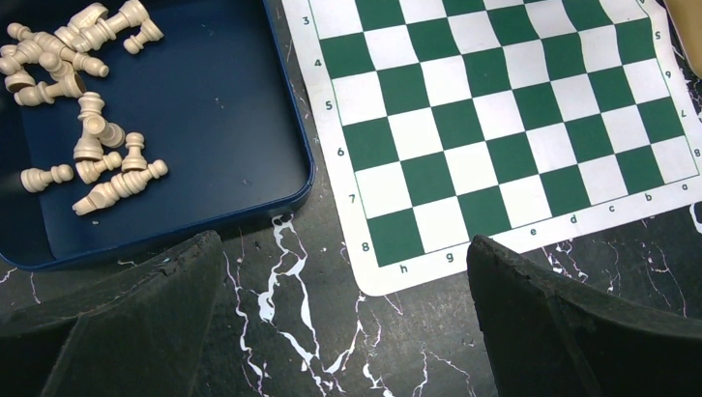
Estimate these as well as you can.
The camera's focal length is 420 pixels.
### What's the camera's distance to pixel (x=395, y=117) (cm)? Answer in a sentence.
The picture puts pixel (x=395, y=117) at a depth of 32.9 centimetres.

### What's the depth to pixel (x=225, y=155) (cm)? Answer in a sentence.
The z-distance from the camera to pixel (x=225, y=155) is 30.7 centimetres.

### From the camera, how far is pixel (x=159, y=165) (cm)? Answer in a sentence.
The estimated depth of pixel (x=159, y=165) from the camera is 28.8 centimetres.

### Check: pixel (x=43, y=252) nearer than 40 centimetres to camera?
yes

